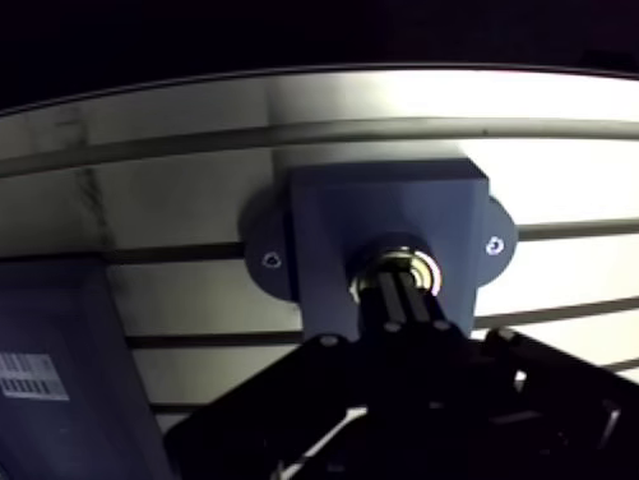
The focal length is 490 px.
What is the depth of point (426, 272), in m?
0.182
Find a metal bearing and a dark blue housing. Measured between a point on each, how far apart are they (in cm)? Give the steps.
Metal bearing: at (398, 264), depth ≈ 17.9 cm
Dark blue housing: at (330, 217), depth ≈ 17.9 cm
Offset across the image ≈ 3.0 cm
Depth offset = 17.9 - 17.9 = 0.0 cm
Distance = sqrt(offset across the image^2 + depth offset^2) = sqrt(3.0^2 + 0.0^2) = 3.0 cm
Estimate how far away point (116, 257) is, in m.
0.221
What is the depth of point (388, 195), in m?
0.177
